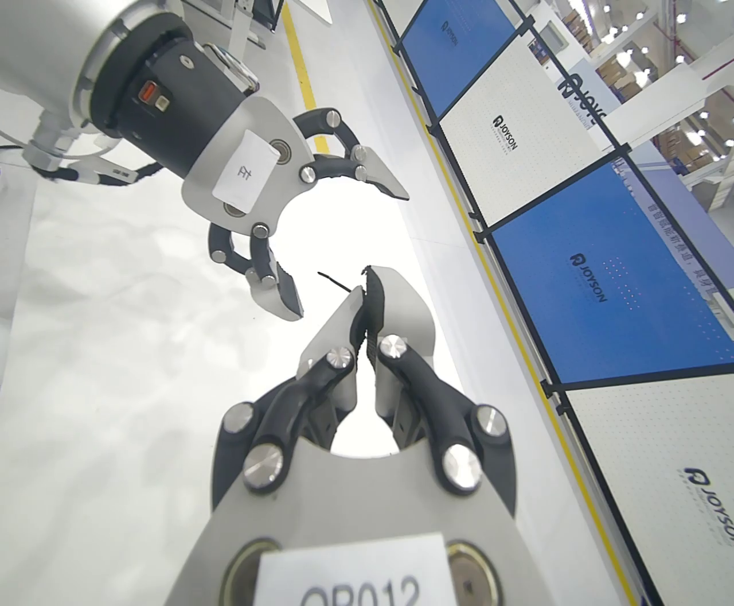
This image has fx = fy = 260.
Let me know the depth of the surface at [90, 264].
roughly 10.4 inches

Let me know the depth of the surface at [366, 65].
roughly 83.7 inches

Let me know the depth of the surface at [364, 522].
roughly 1.9 inches

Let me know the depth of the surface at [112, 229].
roughly 11.2 inches

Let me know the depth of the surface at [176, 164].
roughly 5.1 inches

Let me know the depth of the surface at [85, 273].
roughly 10.2 inches

